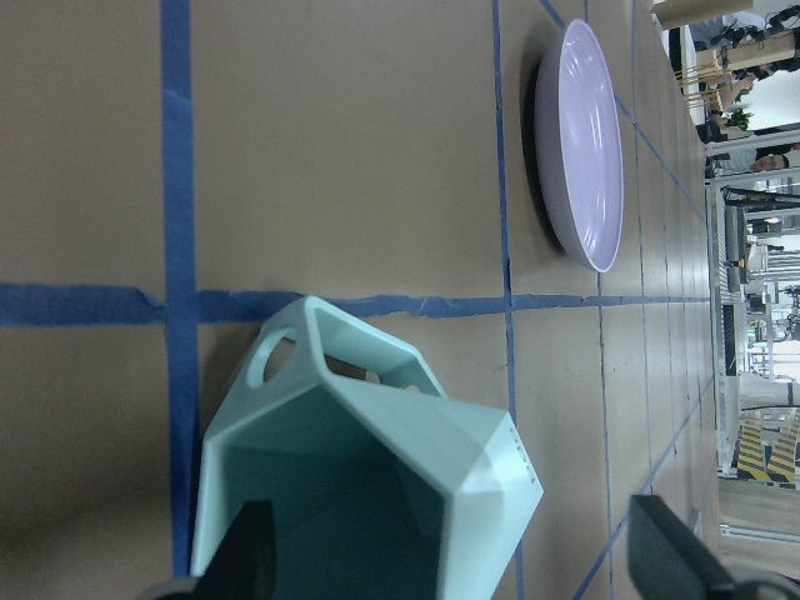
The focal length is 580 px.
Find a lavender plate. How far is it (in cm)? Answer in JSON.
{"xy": [579, 149], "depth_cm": 50.9}
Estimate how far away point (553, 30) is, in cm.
47.8
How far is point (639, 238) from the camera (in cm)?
78.5
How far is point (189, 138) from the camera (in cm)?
16.7
